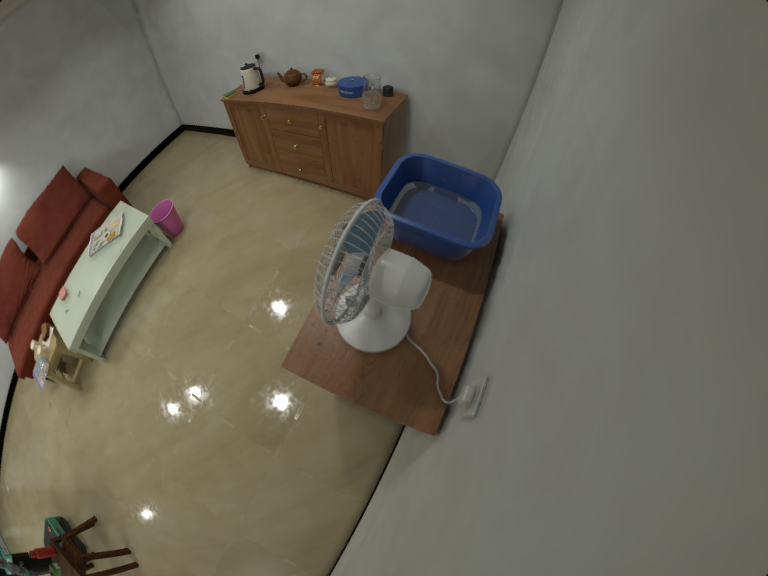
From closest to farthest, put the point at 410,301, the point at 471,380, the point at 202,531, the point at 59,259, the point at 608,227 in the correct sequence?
the point at 608,227 < the point at 410,301 < the point at 471,380 < the point at 202,531 < the point at 59,259

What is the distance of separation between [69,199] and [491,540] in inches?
138.42

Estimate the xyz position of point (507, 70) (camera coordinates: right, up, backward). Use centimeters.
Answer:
(71.1, 125.2, -122.2)

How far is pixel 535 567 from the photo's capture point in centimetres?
13.2

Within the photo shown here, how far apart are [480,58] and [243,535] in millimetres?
3165

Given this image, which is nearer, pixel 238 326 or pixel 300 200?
pixel 238 326

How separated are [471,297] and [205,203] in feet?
8.068

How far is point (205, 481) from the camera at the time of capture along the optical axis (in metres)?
1.276

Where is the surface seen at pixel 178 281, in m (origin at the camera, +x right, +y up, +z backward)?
(-1.607, 0.051, -1.859)

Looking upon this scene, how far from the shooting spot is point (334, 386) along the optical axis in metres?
0.716

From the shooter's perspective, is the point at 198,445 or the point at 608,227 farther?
the point at 198,445

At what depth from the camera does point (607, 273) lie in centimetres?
24.7

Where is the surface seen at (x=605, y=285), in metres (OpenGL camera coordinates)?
(0.237, 0.003, -0.245)

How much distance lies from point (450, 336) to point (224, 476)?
1631 millimetres

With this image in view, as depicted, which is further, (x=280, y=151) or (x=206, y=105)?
(x=206, y=105)

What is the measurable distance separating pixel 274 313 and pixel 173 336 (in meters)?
0.828

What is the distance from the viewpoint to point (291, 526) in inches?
47.80

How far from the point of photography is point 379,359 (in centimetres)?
75.2

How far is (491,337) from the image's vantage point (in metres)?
0.630

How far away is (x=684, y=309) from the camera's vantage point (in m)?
0.122

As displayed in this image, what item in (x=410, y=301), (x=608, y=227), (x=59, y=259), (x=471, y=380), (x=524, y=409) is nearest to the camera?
(x=608, y=227)

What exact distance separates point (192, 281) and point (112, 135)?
226.0cm

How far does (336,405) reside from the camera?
1.561 meters
